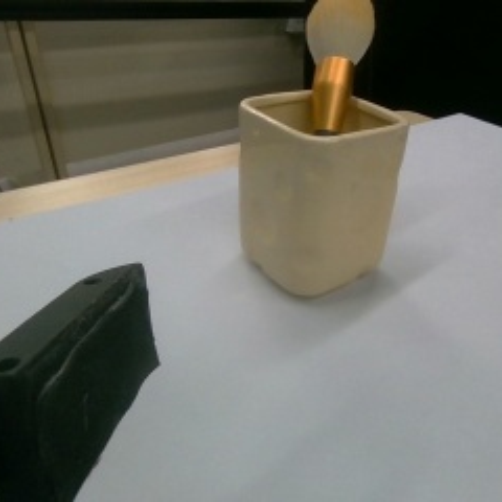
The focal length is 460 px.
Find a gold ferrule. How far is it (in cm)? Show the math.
Pixel: (333, 76)
Opposite edges: (312, 96), (348, 96)
Size in the image = 348 - 312 = 36 px
True size ~ 2.2 cm
Distance from the camera = focal length * true size / size in the image = 460 * 2.2 / 36 = 28.1 cm
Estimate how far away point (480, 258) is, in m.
0.352
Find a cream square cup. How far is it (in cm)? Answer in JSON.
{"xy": [318, 180], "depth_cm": 23.9}
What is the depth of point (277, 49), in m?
1.760
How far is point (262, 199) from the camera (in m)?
0.271
